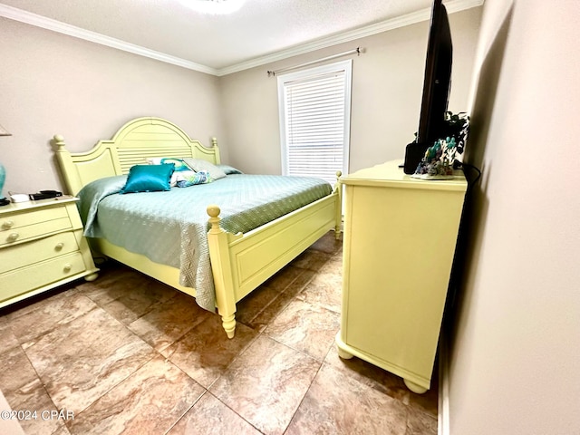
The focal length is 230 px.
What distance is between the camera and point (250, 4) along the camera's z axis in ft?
6.52

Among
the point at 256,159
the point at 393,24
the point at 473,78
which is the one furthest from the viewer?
the point at 256,159

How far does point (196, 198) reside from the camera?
1.88 meters

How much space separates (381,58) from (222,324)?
3.03 m

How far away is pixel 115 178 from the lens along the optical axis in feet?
7.67

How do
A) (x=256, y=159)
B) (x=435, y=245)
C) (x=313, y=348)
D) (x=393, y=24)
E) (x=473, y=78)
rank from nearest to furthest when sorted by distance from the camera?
(x=435, y=245) < (x=313, y=348) < (x=473, y=78) < (x=393, y=24) < (x=256, y=159)

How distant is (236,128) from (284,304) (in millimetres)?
3077

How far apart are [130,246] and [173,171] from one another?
3.49ft

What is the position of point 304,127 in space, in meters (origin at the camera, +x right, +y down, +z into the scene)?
(0.20, -1.27, 3.25)

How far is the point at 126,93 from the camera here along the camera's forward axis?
107 inches

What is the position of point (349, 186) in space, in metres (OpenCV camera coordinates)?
(0.26, -0.13, 1.00)

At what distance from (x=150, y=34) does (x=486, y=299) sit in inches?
136

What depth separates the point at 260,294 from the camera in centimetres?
189

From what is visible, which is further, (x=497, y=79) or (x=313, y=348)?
(x=313, y=348)

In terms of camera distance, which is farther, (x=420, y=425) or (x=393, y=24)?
(x=393, y=24)

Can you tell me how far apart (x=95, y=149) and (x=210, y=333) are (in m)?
2.36

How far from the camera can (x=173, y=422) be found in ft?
3.34

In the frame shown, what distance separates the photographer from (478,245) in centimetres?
84

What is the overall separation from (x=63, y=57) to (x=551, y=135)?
11.6 feet

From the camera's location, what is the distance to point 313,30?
8.20ft

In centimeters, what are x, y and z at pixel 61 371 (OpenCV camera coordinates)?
(-127, 85, 128)

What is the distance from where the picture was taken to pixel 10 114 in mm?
2012

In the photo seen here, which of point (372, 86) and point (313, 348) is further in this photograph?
point (372, 86)
